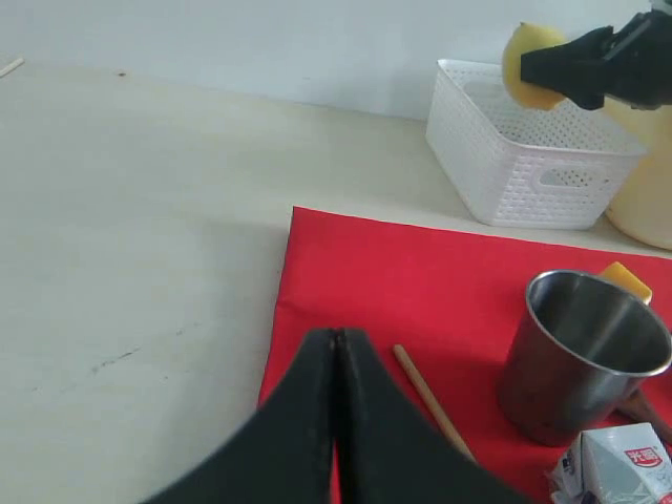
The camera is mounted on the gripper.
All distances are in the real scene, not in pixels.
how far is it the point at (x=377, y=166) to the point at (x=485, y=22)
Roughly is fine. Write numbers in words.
Two hundred eighteen millimetres
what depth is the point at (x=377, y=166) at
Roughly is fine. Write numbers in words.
Five hundred fifty-seven millimetres
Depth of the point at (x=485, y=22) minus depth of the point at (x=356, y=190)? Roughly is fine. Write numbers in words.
Ninety-one millimetres
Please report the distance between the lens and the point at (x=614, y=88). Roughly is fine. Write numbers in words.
Three hundred forty-three millimetres
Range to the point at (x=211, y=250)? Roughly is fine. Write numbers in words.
Four hundred six millimetres
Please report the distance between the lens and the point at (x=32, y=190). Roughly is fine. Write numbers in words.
Four hundred thirty-five millimetres
